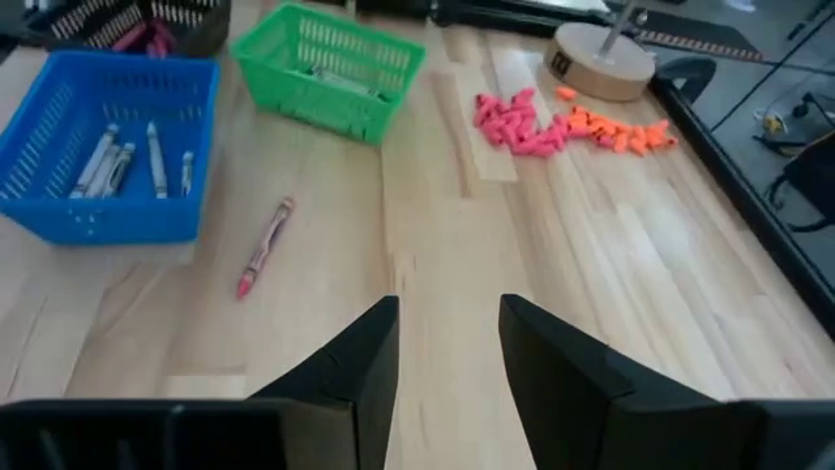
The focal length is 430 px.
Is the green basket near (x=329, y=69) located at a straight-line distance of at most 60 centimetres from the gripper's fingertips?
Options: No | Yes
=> Yes
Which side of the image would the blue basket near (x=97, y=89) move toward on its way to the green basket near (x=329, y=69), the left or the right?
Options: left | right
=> right
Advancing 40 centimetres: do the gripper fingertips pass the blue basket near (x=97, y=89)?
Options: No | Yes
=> Yes
